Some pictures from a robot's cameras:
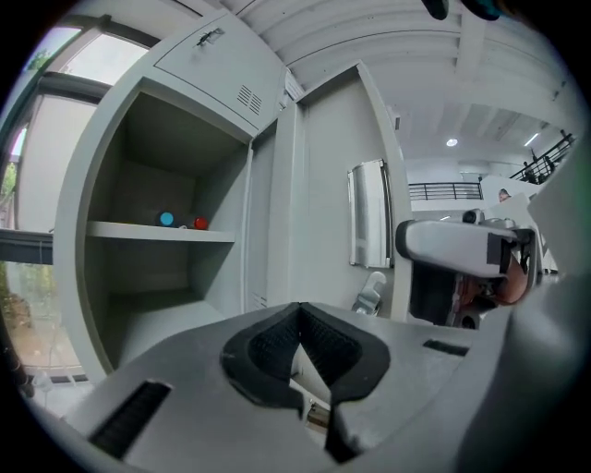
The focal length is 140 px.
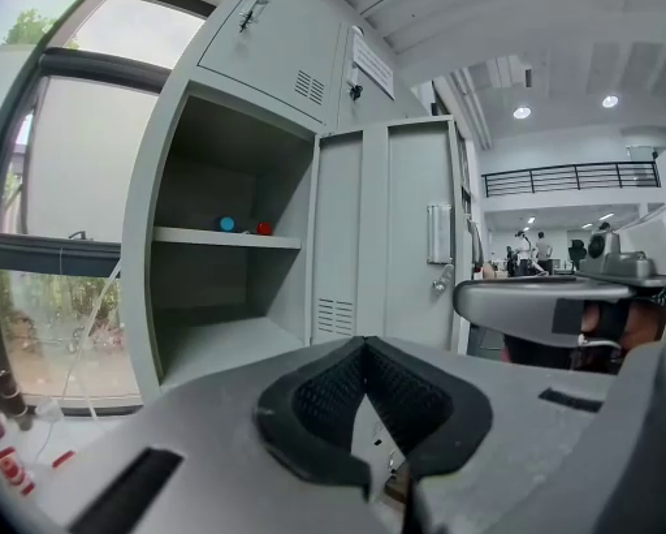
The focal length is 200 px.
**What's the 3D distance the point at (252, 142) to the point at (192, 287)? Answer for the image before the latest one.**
51.7 centimeters

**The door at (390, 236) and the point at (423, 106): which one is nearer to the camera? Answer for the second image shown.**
The door at (390, 236)

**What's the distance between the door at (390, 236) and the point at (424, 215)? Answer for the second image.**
6.3 centimeters

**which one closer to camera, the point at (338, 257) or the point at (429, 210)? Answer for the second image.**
The point at (429, 210)

